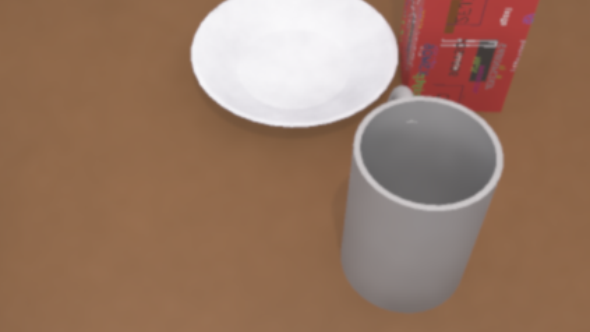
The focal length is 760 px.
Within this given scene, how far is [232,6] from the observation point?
1.887ft

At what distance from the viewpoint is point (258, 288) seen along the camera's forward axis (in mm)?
451

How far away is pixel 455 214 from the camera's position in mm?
366

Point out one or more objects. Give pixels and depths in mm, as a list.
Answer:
- mug [424,169]: 448 mm

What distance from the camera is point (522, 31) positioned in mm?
480

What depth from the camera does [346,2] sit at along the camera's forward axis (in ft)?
1.902

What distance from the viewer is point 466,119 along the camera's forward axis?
40.2cm

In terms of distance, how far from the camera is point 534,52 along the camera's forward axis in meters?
0.577
